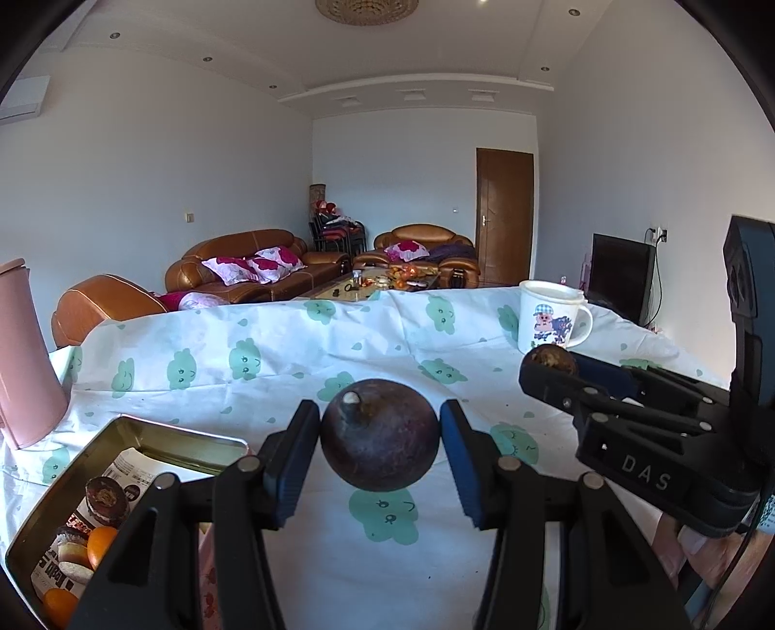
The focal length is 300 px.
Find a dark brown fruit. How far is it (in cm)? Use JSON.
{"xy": [380, 432], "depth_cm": 10.1}
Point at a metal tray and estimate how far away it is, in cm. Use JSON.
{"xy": [181, 447], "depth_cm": 18.4}
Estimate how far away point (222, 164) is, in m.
2.53
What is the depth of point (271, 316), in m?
0.38
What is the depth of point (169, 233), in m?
2.10
